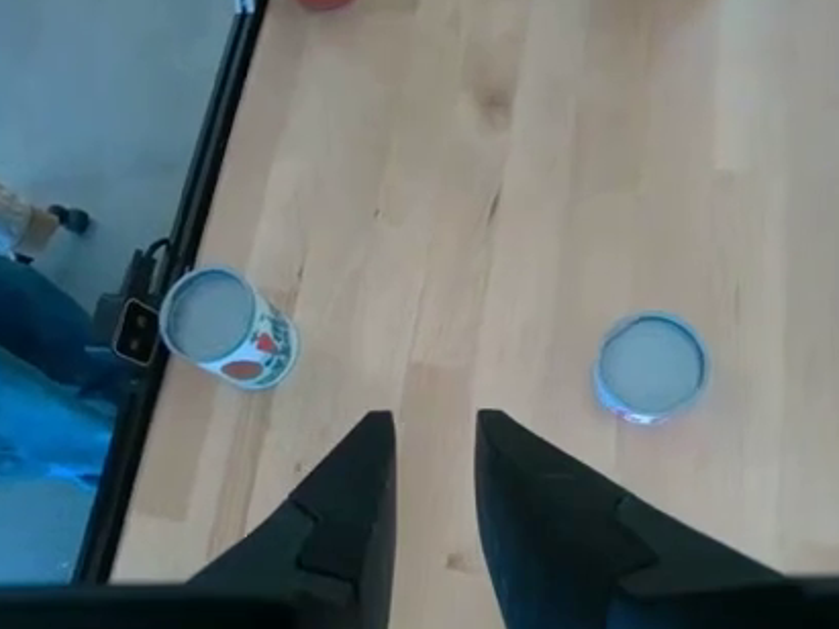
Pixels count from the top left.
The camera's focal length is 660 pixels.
how far ahead along the gripper direction is the can at pixel 225,329
I need it in centimeters.
30.2 cm
Operator check: the can at pixel 225,329 left or right of TCP?
Left
